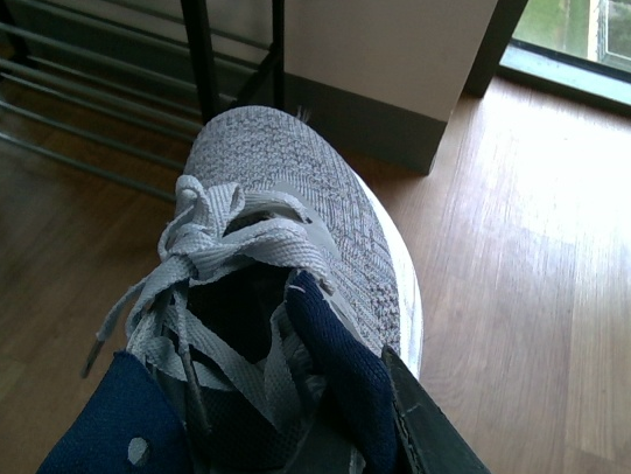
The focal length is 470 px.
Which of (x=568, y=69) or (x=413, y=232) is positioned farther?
(x=568, y=69)

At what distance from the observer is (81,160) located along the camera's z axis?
78.9cm

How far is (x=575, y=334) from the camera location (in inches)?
25.92

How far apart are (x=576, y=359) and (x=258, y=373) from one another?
0.67 metres

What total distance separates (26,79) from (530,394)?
99.1 centimetres

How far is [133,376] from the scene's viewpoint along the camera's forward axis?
96 millimetres

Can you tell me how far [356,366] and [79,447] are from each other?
5.6cm

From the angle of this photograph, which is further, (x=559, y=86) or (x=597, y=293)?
(x=559, y=86)

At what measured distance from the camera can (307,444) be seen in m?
0.07

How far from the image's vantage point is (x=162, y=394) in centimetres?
9.7

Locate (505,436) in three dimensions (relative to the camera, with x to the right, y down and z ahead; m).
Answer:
(0.239, 0.250, 0.562)

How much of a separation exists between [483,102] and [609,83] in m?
0.32

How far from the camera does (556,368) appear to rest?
0.62 m

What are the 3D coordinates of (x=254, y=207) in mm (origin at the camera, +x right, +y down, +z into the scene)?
(-17, -8, 135)

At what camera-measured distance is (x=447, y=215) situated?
76.0 centimetres

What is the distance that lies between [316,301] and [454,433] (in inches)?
1.14

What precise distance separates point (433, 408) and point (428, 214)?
70.6 cm

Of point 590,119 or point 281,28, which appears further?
point 590,119

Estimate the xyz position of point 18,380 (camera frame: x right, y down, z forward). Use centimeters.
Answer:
(-37.6, 18.1, 58.8)

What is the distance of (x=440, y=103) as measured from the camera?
69.7 centimetres

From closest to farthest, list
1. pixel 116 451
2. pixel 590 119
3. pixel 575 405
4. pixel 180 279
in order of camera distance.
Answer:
pixel 116 451, pixel 180 279, pixel 575 405, pixel 590 119

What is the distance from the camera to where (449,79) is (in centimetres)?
65.7

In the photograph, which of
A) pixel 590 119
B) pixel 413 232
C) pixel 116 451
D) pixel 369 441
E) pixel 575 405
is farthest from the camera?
pixel 590 119
